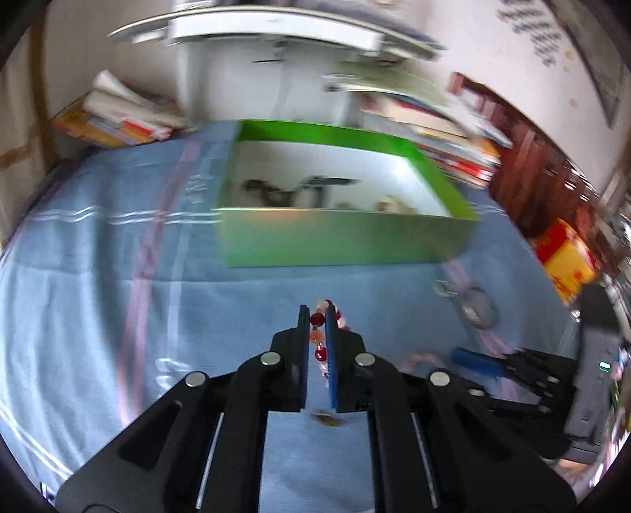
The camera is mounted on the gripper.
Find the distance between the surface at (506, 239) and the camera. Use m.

0.35

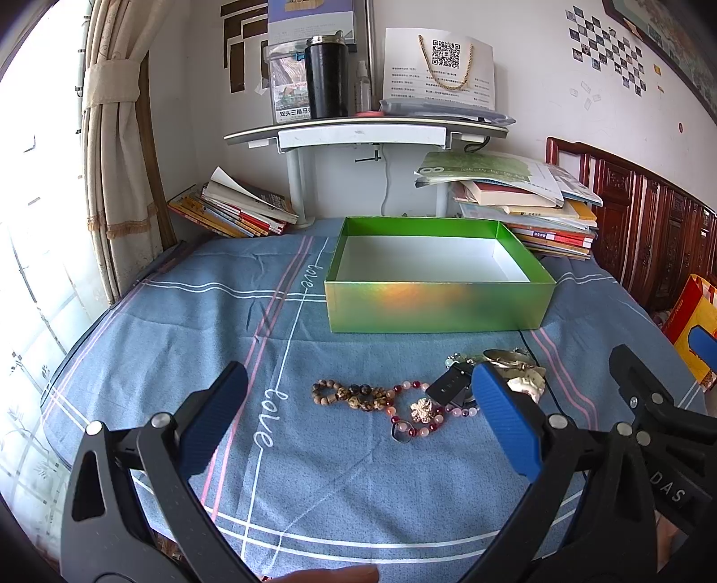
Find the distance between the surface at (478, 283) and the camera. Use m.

0.27

